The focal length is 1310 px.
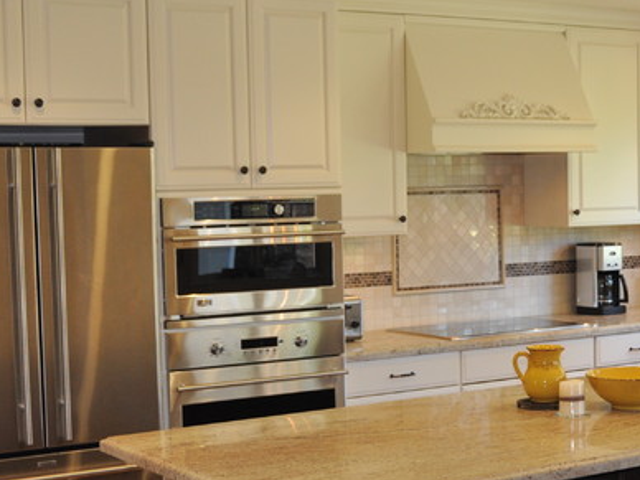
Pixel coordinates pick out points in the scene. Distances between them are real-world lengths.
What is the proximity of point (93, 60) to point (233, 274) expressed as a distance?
916 millimetres

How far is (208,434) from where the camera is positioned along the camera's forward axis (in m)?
3.62

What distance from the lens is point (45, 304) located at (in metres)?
4.68

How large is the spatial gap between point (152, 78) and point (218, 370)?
1095 millimetres

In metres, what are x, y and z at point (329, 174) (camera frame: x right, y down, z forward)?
(0.04, -0.26, 5.22)

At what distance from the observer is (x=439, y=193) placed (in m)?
6.14

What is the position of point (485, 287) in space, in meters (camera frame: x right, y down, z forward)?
(0.80, 0.23, 6.29)

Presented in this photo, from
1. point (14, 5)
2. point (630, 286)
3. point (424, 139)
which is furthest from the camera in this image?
point (630, 286)

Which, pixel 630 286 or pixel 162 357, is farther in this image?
pixel 630 286

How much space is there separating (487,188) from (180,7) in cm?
198

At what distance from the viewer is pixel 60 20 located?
4.73 meters

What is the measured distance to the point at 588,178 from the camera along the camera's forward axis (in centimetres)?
618

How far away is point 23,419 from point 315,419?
1311 millimetres

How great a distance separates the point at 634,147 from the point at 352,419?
3.06 m

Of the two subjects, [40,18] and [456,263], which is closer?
[40,18]

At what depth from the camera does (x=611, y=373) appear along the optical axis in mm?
3766

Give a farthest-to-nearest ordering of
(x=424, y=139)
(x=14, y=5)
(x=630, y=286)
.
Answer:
(x=630, y=286), (x=424, y=139), (x=14, y=5)

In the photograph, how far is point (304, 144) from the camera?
204 inches

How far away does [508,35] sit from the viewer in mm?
5908

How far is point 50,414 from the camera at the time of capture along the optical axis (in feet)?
15.4

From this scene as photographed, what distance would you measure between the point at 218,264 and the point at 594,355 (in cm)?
189

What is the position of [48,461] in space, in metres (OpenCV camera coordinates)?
(-0.94, 0.77, 4.72)

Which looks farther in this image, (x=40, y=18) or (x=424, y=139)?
(x=424, y=139)
